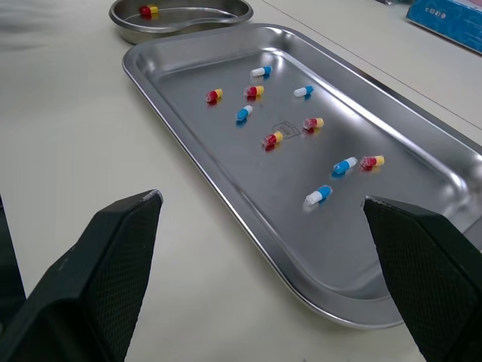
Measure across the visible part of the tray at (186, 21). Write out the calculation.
Physical span ≈ 14.8 cm
Edge pixels: (113, 21), (243, 21)
Span in pixels = 243 - 113 = 130 px
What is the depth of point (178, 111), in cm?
25.6
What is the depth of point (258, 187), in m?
0.211
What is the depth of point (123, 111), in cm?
24.9
